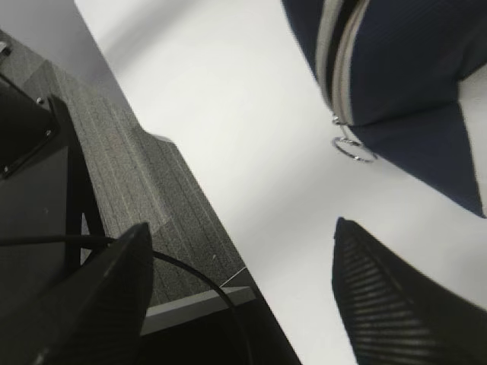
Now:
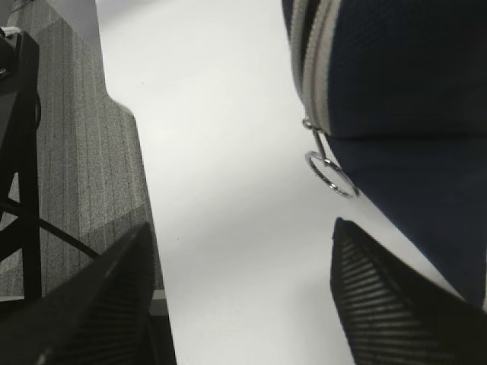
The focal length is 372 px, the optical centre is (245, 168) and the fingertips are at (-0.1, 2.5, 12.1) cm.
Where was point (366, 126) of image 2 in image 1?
[379, 114]
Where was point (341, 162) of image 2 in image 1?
[363, 140]
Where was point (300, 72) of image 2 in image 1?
[327, 87]
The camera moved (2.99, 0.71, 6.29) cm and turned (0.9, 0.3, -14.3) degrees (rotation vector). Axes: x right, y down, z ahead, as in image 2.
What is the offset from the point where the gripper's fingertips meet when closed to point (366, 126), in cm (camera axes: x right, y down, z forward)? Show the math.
In image 1: (379, 114)
Lens distortion: small
Corrected for the turn = (379, 114) rotated by (-0.9, -0.3, 14.3) degrees = (385, 154)
Disparity in y = 154 - 126 = 28 px
Pixels from centre = 154 - 168 = -14 px
Depth = (focal length * move down - pixels from centre * move ahead) / disparity = (372 * 0.71 - (-14) * 6.29) / 28 = (264.12 - (-88.06)) / 28 = 352.18 / 28 = 12.6 cm
Right of the camera = (x - centre x) * depth / focal length = (366 - 245) * 12.6 / 372 = 4.1 cm
Down from the camera = (y - centre y) * depth / focal length = (126 - 168) * 12.6 / 372 = -1.4 cm
From the fingertips = (right, down, depth) - fingertips = (4.1, -1.4, 12.6) - (-0.1, 2.5, 12.1) = (4.2, -3.9, 0.5) cm
Between the fingers? no
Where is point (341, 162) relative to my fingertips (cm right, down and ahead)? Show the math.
In image 1: (363, 140)
Lens distortion: small
Corrected for the turn = (363, 140) rotated by (-0.9, -0.3, 14.3) degrees = (363, 176)
Disparity in x = 363 - 341 = 22 px
Pixels from centre = 363 - 245 = 118 px
Depth = (focal length * move right - pixels from centre * move ahead) / disparity = (372 * 2.99 - 118 * 6.29) / 22 = (1112.28 - 742.22) / 22 = 370.06 / 22 = 16.8 cm
Right of the camera = (x - centre x) * depth / focal length = (341 - 245) * 16.8 / 372 = 4.3 cm
Down from the camera = (y - centre y) * depth / focal length = (162 - 168) * 16.8 / 372 = -0.3 cm
From the fingertips = (right, down, depth) - fingertips = (4.3, -0.3, 16.8) - (-0.1, 2.5, 12.1) = (4.4, -2.8, 4.7) cm
Between the fingers? no
